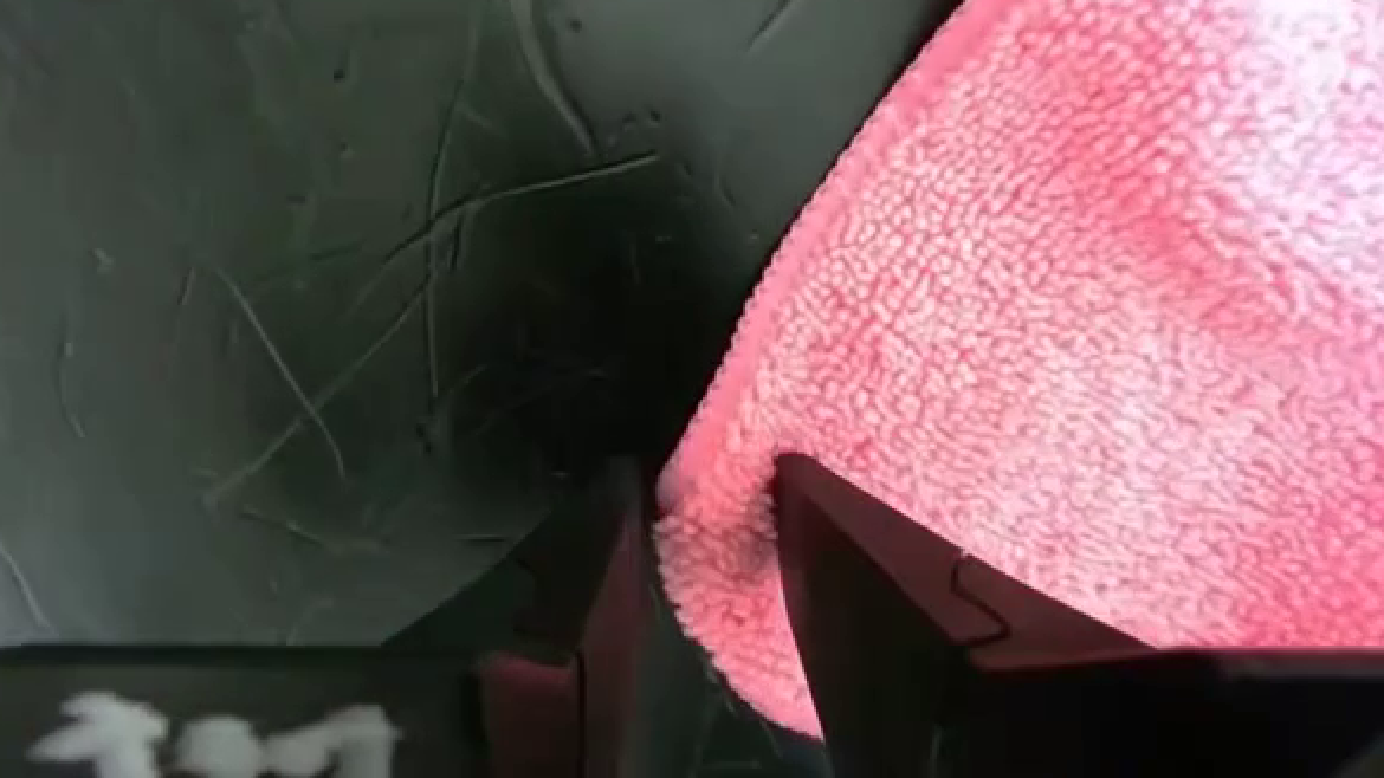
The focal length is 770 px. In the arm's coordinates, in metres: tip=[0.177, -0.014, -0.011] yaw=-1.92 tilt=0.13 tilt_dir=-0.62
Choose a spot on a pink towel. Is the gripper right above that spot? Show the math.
Pink towel: pixel (1061, 339)
Spot straight below the gripper: (703, 485)
Error right in the image ≈ 0.047 m
Error up in the image ≈ 0.022 m
Image right, in the arm's axes = (cos(yaw), sin(yaw)) = (cos(-1.92), sin(-1.92)) = (-0.342, -0.940)
Image up, in the arm's axes = (-sin(yaw), cos(yaw)) = (0.940, -0.342)
Move = error right × image right + error up × image up = 0.047 × (-0.342, -0.940) + 0.022 × (0.940, -0.342) = (0.005, -0.052) m
New position = tip + move = (0.177, -0.014) + (0.005, -0.052) = (0.182, -0.066) m
Distance to move = √(0.005² + (-0.052)²) = 0.052 m
Lined up (within 0.02 m)? 0.052 ≥ 0.02, so no
